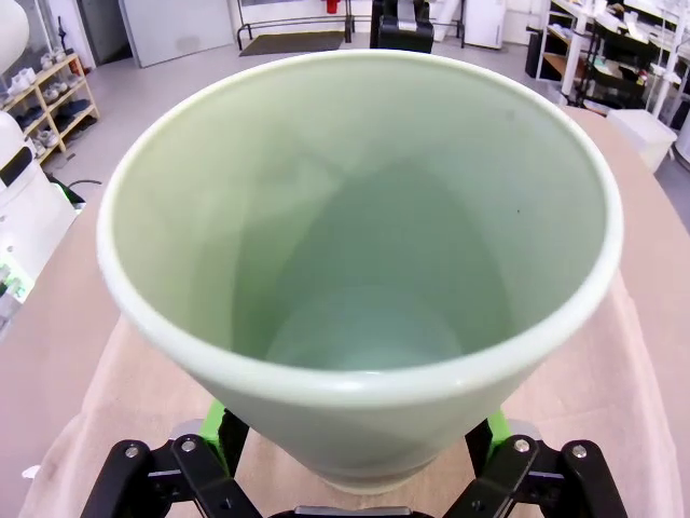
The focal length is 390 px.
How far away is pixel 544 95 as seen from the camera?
7.636 ft

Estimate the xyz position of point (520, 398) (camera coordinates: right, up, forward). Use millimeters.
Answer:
(91, -67, 184)

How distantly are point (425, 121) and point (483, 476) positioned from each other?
0.096 m

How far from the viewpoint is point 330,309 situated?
6.15 inches

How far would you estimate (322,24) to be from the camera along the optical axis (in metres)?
3.214

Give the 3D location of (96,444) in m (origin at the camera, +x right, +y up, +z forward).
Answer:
(-0.132, -0.091, 0.162)

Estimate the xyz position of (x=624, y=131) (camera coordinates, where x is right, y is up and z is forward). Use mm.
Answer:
(1419, 710, 1543)

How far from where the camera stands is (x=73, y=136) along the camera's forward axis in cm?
244.4

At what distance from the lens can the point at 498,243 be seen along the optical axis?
10.6 centimetres

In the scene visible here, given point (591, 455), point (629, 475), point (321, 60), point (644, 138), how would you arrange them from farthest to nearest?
1. point (644, 138)
2. point (629, 475)
3. point (321, 60)
4. point (591, 455)

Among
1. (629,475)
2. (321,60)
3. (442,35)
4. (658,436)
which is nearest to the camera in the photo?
(321,60)

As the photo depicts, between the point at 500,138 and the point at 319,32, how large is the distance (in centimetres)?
392.4

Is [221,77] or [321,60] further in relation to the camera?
[221,77]

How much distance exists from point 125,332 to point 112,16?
211.31 inches

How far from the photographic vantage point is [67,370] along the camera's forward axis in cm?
21.6

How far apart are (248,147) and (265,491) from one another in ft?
0.498

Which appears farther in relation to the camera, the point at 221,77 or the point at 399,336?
the point at 221,77

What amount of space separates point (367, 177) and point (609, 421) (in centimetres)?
17.5

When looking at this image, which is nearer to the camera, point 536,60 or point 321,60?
point 321,60

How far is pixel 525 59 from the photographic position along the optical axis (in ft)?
9.279

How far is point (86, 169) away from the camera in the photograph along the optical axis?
2.067 m

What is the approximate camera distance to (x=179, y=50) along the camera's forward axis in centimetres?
325.6

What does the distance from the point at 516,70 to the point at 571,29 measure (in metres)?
0.771
